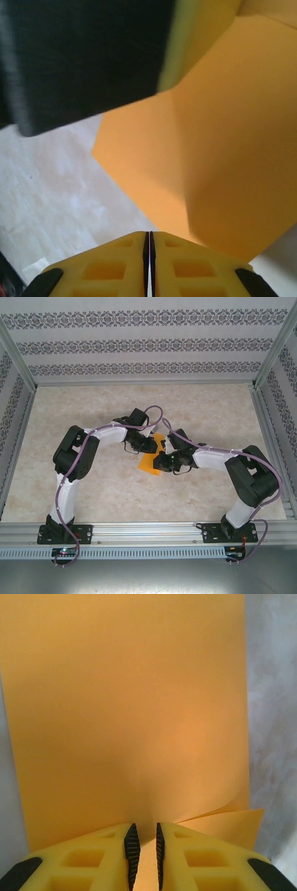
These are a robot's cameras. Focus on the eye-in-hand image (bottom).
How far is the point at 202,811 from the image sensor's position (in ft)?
0.366

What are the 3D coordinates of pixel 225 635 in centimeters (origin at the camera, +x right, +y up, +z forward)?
(3.2, 4.5, 10.4)

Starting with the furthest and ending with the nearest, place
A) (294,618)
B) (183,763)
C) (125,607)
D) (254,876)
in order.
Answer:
(294,618) > (183,763) > (125,607) > (254,876)

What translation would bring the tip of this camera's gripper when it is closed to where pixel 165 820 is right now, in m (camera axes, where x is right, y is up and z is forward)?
(0.009, 0.003, 0.007)

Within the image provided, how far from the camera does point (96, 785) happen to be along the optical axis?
0.269 ft

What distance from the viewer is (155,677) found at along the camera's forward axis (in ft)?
0.290

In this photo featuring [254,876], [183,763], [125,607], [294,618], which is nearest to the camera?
[254,876]

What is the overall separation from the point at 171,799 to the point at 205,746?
27 millimetres

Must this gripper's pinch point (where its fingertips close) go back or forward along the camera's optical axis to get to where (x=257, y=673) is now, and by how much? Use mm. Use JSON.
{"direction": "forward", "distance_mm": 26}

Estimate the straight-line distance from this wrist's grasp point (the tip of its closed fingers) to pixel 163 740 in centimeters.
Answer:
3.7

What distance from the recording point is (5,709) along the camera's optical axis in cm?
6.4

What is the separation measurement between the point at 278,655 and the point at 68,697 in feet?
0.362

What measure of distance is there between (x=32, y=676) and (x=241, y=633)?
9.0 cm

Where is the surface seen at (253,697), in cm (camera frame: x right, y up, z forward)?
(5.2, 2.2, 12.0)

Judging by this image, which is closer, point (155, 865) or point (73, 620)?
point (73, 620)

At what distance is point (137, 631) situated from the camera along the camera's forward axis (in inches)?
3.24

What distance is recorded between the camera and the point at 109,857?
63mm

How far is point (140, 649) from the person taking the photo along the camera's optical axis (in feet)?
0.274

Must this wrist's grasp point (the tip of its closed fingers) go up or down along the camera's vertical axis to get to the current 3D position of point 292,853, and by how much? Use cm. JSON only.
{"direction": "down", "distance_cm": 4.0}

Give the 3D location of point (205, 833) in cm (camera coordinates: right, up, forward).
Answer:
(2.6, -4.2, 11.4)

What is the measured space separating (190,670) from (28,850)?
0.278ft

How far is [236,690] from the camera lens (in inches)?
4.43

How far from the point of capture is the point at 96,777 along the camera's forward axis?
0.268 ft

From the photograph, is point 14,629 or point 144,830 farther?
point 144,830

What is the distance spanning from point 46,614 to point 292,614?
0.409ft

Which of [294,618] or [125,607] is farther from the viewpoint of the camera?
[294,618]
